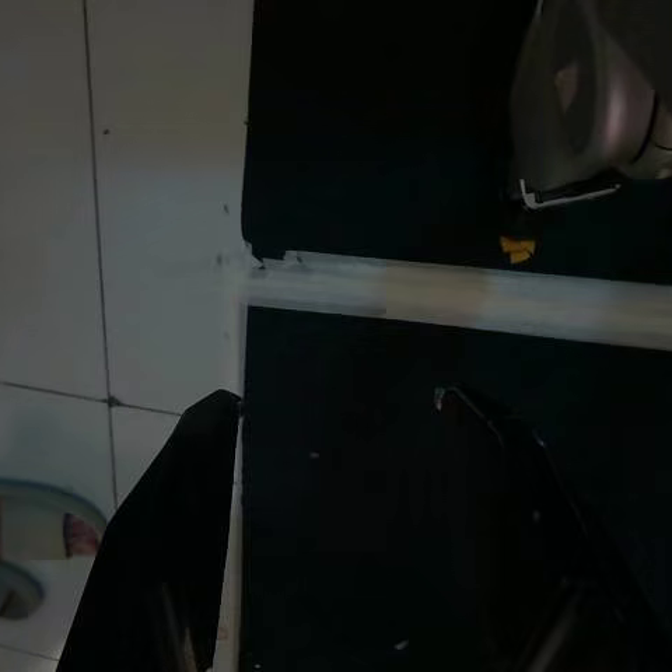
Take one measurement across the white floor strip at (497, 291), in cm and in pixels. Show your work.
True size ~ 6.7 cm
Edges: (494, 330), (500, 271)
Size in pixels = sqrt((500 - 494)**2 + (330 - 271)**2) = 59 px
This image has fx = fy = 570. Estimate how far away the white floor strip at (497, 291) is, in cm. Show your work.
Distance = focal length * true size / size in pixels = 570 * 6.7 / 59 = 64.7 cm
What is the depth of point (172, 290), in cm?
71.2
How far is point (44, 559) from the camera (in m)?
0.914
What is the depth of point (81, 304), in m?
0.751
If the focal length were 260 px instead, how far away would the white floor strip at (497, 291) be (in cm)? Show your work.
Distance = focal length * true size / size in pixels = 260 * 6.7 / 59 = 29.5 cm
